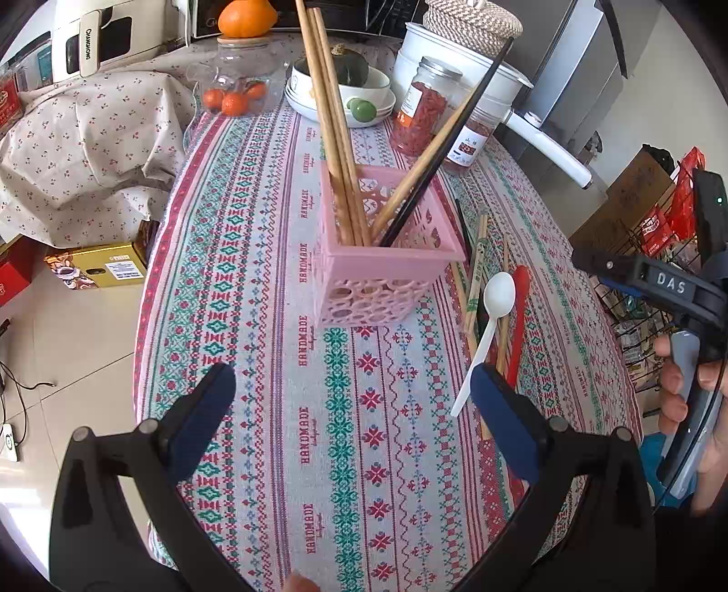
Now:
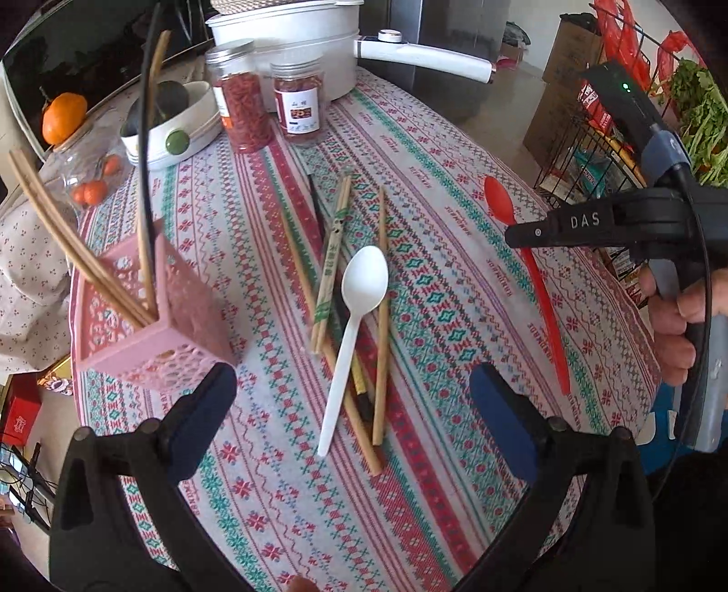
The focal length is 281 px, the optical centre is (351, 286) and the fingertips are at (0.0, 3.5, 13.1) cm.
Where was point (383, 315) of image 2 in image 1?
[505, 324]
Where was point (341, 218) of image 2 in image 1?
[483, 244]
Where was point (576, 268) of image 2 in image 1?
[605, 343]
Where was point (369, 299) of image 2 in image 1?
[502, 309]
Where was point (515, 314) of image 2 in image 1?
[570, 357]
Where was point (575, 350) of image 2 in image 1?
[597, 396]
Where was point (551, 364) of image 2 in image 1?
[585, 398]
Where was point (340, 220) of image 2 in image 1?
[483, 245]
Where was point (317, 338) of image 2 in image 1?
[470, 323]
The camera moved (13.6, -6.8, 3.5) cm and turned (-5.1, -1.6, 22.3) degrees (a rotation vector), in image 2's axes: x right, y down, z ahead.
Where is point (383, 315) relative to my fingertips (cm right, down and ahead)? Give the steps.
Same point in image 1: (505, 324)
Lens distortion: too large to triangulate
Estimated depth ~ 20.8 cm
Right of the camera = (x - centre x) * depth / focal length = (383 - 351) * 20.8 / 281 = 2.4 cm
Down from the camera = (y - centre y) * depth / focal length = (315 - 286) * 20.8 / 281 = 2.1 cm
Offset = (right, down, depth) - fingertips = (2.4, 2.1, 20.8) - (0.0, 3.5, 13.1) = (2.4, -1.4, 7.7) cm
Would the fingertips close on that exact spot? no
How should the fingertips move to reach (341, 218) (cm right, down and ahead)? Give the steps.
Same point in image 1: (483, 244)
Lens distortion: too large to triangulate
Estimated depth ~ 25.1 cm
Right of the camera = (x - centre x) * depth / focal length = (341 - 351) * 25.1 / 281 = -0.9 cm
Down from the camera = (y - centre y) * depth / focal length = (218 - 286) * 25.1 / 281 = -6.1 cm
Offset = (right, down, depth) - fingertips = (-0.9, -6.1, 25.1) - (0.0, 3.5, 13.1) = (-0.9, -9.6, 12.0) cm
Would the fingertips close on that exact spot? no
